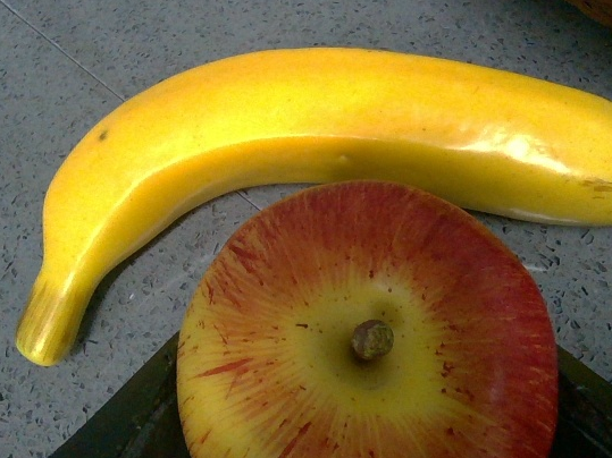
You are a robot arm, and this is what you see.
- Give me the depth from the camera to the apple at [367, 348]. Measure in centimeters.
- ~6.6 centimeters
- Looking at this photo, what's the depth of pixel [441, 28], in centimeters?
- ~18.2 centimeters
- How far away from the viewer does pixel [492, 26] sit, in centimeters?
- ~17.8 centimeters
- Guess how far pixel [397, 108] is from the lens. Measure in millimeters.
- ~121 millimeters
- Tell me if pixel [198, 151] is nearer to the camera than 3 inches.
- Nope
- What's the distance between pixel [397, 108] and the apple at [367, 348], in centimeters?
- ~7.5 centimeters
